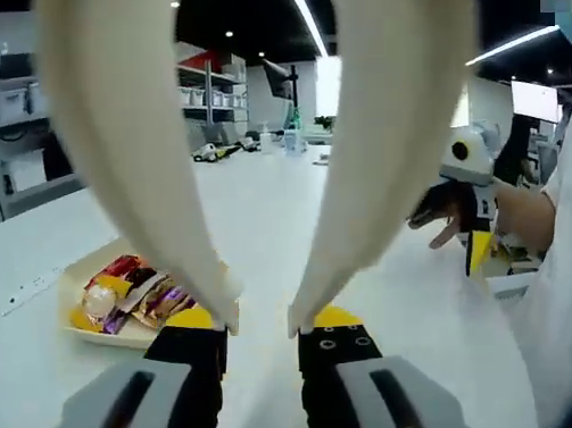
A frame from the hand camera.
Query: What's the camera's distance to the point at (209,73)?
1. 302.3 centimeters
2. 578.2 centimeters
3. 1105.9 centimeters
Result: 1. 302.3 centimeters
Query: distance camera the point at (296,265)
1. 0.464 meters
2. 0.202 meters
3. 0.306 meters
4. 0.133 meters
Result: 3. 0.306 meters
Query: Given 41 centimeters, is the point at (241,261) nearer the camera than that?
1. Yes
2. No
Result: 1. Yes
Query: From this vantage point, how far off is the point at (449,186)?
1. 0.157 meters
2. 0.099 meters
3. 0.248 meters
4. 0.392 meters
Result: 3. 0.248 meters
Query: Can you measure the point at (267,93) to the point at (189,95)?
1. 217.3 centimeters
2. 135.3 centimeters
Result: 1. 217.3 centimeters
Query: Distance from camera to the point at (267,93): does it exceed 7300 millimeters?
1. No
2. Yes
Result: 1. No
